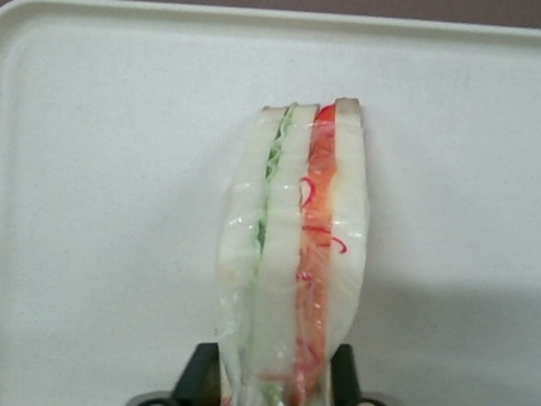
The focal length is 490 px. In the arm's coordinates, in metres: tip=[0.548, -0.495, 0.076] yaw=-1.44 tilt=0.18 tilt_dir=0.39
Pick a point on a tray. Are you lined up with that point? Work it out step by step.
Tray: at (539, 287)
Going straight down, the gripper lands at: (276, 368)
Offset right in the image ≈ 0.115 m
Offset up in the image ≈ 0.016 m
Image right, in the arm's axes = (cos(yaw), sin(yaw)) = (cos(-1.44), sin(-1.44)) = (0.130, -0.991)
Image up, in the arm's axes = (-sin(yaw), cos(yaw)) = (0.991, 0.130)
Move = offset right × image right + offset up × image up = 0.115 × (0.130, -0.991) + 0.016 × (0.991, 0.130) = (0.031, -0.112) m
Target = tip + move = (0.548, -0.495) + (0.031, -0.112) = (0.579, -0.607) m
Length of the move = √(0.031² + (-0.112)²) = 0.116 m
Lined up (within 0.02 m)? 0.116 ≥ 0.02, so no
